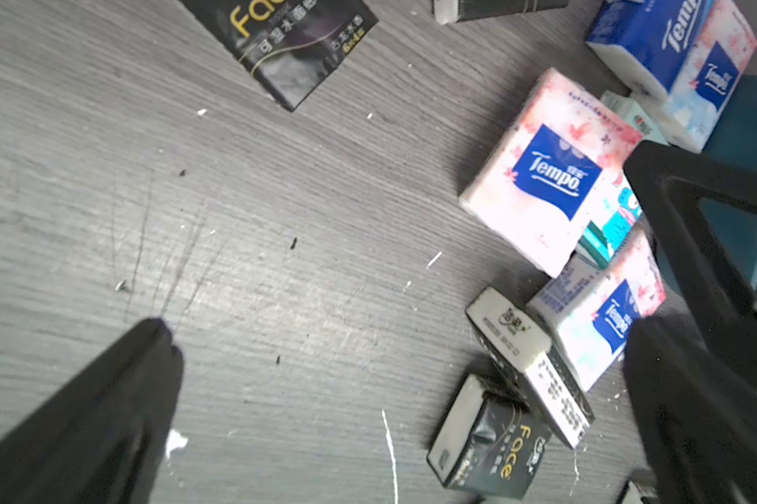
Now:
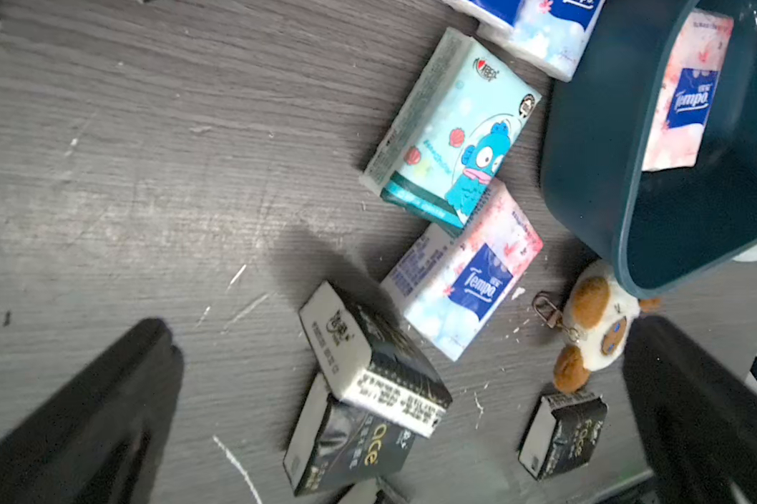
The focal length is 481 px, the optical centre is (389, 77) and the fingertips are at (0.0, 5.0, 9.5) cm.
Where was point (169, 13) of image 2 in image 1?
[445, 37]
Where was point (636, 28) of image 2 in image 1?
out of view
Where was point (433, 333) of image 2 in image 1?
[574, 354]
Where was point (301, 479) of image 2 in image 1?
[451, 471]
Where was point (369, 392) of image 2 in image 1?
[544, 378]
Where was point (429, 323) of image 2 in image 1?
[574, 343]
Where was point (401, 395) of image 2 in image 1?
[562, 393]
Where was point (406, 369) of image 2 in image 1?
[566, 371]
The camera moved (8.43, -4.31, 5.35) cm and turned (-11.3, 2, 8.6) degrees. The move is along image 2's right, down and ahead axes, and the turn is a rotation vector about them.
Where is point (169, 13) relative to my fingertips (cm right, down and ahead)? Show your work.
Match in image 1: (445, 37)
Lens distortion: small
With the camera's turn undone = (445, 37) rotated by (11.3, -2, -8.6) degrees = (416, -68)
Disparity in x = 416 - 169 = 247 px
Pixels from centre = 416 - 389 = 27 px
Depth = (focal length · move right - pixels from centre · move ahead) / disparity = (481 · 8.43 - 27 · 5.35) / 247 = (4054.83 - 144.45) / 247 = 3910.38 / 247 = 15.8 cm
Right of the camera = (x - centre x) · depth / focal length = (169 - 389) · 15.8 / 481 = -7.2 cm
Down from the camera = (y - centre y) · depth / focal length = (13 - 77) · 15.8 / 481 = -2.1 cm
From the fingertips = (right, down, depth) - fingertips = (-7.2, -2.1, 15.8) - (0.0, 5.0, 9.5) = (-7.2, -7.1, 6.3) cm
If I closed now, would that point be between the fingertips? no
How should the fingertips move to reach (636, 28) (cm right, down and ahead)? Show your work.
Match in image 1: out of view, so can't triangulate
Estimated depth ≈ 22.0 cm
Right of the camera = (x - centre x) · depth / focal length = (636 - 389) · 22.0 / 481 = 11.3 cm
Down from the camera = (y - centre y) · depth / focal length = (28 - 77) · 22.0 / 481 = -2.2 cm
From the fingertips = (right, down, depth) - fingertips = (11.3, -2.2, 22.0) - (0.0, 5.0, 9.5) = (11.3, -7.2, 12.5) cm
If I closed now, would that point be between the fingertips? no
